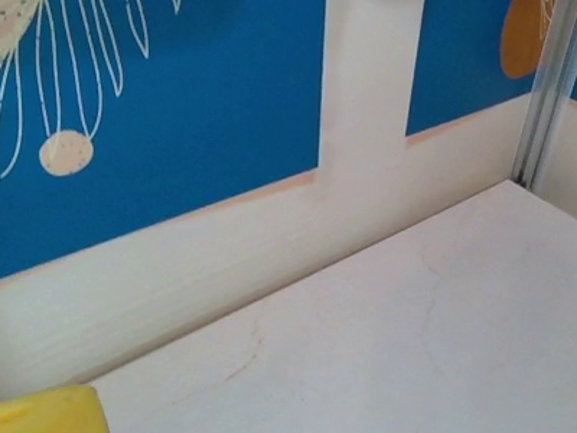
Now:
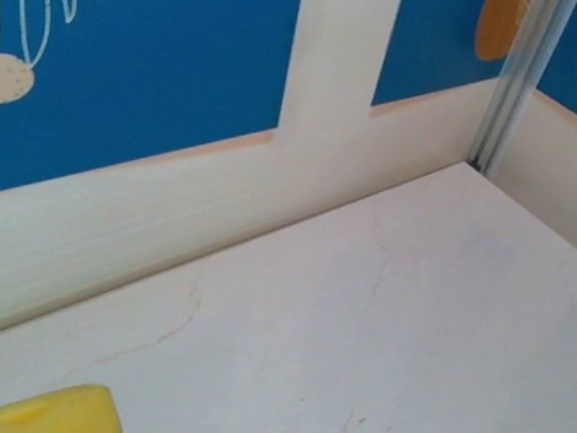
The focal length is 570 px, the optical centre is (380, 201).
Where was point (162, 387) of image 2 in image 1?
[232, 423]
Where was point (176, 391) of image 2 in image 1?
[246, 427]
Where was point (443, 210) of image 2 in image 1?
[491, 228]
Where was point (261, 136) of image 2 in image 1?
[304, 177]
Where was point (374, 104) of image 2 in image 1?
[408, 135]
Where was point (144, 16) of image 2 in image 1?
[183, 81]
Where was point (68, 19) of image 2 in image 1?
[117, 93]
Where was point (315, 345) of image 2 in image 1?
[374, 372]
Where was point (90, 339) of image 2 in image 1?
[164, 384]
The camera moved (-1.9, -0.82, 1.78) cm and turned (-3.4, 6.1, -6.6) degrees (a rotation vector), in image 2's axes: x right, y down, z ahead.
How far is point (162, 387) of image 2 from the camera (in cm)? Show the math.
Same point in image 1: (232, 423)
Lens distortion: small
With the camera's turn undone = (232, 423) rotated by (3.4, -6.1, 6.6) degrees = (146, 370)
Disparity in y = 370 - 387 = -17 px
Pixels from centre = 370 - 201 = 169 px
Depth = (focal length · move down - pixels from centre · move ahead) / disparity = (570 · (-0.82) - 169 · 1.78) / (-17) = (-467.4 - 300.82) / (-17) = -768.22 / (-17) = 45.2 cm
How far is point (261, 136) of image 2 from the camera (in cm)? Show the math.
Same point in image 1: (304, 177)
Lens distortion: small
With the camera's turn undone = (304, 177) rotated by (3.4, -6.1, 6.6) degrees = (246, 130)
Disparity in x = 246 - 261 = -15 px
Pixels from centre = 246 - 380 = -134 px
Depth = (focal length · move right - pixels from centre · move ahead) / disparity = (570 · (-1.9) - (-134) · 1.78) / (-15) = (-1083 - (-238.52)) / (-15) = -844.48 / (-15) = 56.3 cm
